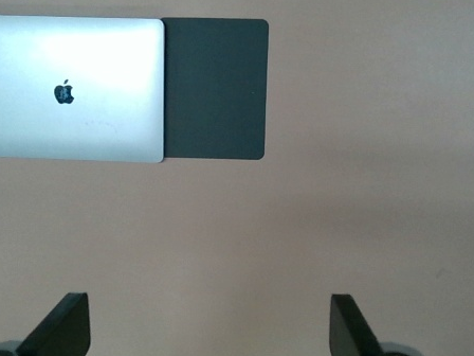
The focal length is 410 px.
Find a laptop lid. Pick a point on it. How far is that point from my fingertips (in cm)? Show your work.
Where the fingertips would meet: pixel (209, 315), depth ≈ 16.4 cm
Laptop lid: pixel (60, 87), depth ≈ 61.2 cm
Forward = object depth − fingertip depth = 61.2 − 16.4 = 44.8 cm
Right of the fingertips ≈ -25.1 cm
Down from the fingertips ≈ -17.1 cm
Straight-line distance = √(forward² + right² + down²) = √(44.8² + (-25.1)² + (-17.1)²) = 54.1 cm
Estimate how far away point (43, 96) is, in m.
0.616
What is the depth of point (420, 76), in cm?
60.7
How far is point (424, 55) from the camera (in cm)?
60.2
